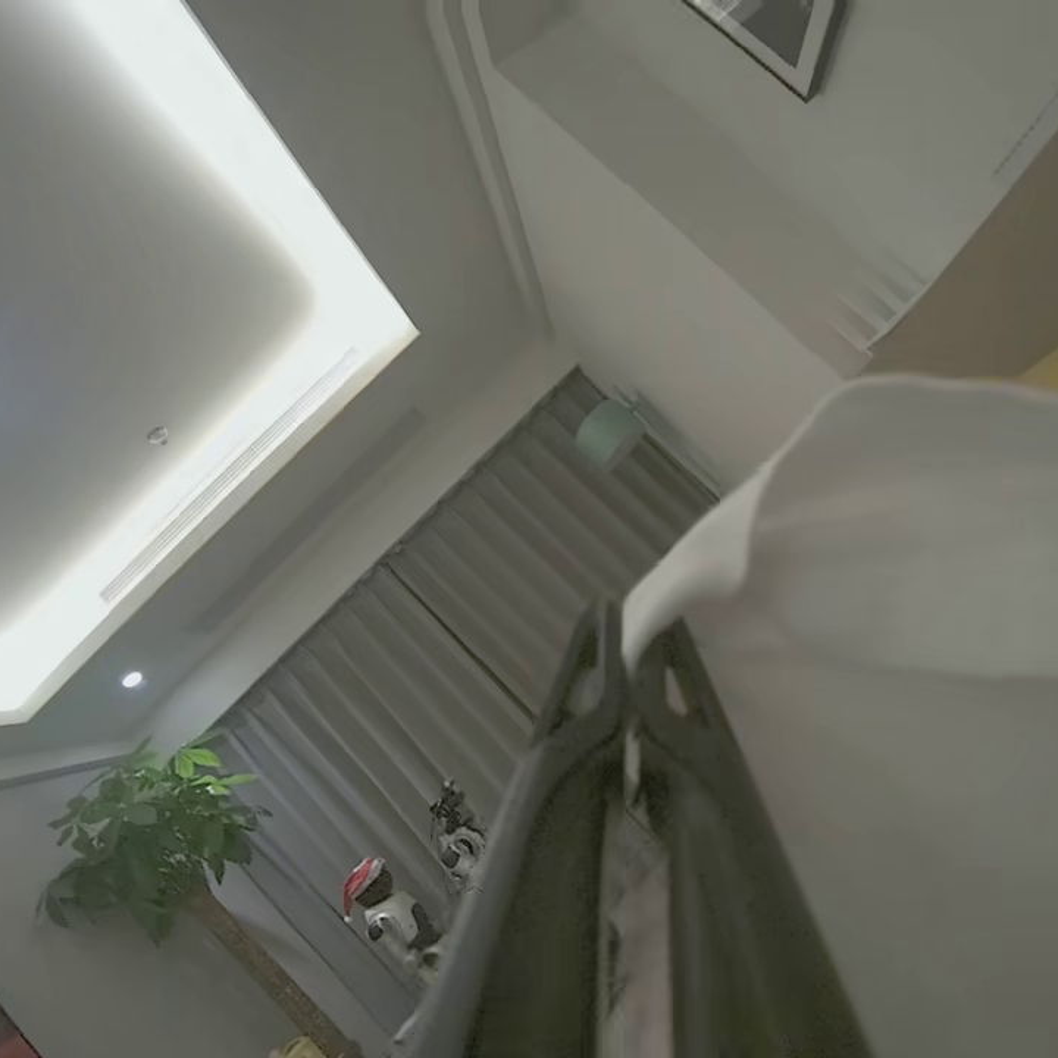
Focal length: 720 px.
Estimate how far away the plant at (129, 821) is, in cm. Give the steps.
Physical span ≈ 60.0 cm
Opposite edges: (92, 780), (196, 894)
Span in pixels = √((196 − 92)² + (894 − 780)²) = 154 px
Depth = focal length × physical span ÷ span in pixels = 720 × 60.0 ÷ 154 = 280.5 cm
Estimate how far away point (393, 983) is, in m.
3.379
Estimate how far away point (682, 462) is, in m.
3.600
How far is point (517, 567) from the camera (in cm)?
367.3
